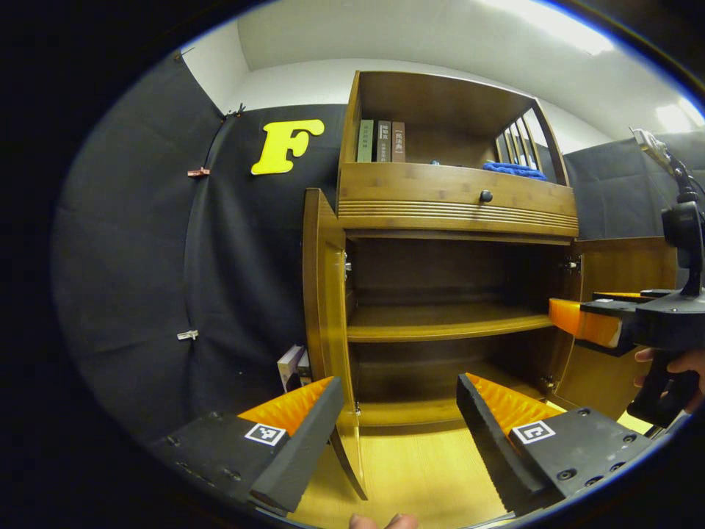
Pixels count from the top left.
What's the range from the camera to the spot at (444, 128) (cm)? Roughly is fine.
About 72 centimetres from the camera.
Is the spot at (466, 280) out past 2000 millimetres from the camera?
nope
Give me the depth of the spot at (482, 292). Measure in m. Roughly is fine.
Approximately 0.72 metres.
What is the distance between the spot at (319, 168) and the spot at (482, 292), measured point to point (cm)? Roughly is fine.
Somewhere around 80 centimetres.
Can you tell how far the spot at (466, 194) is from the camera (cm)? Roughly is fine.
Around 39 centimetres.
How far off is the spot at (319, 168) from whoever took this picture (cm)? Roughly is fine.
Somewhere near 85 centimetres.
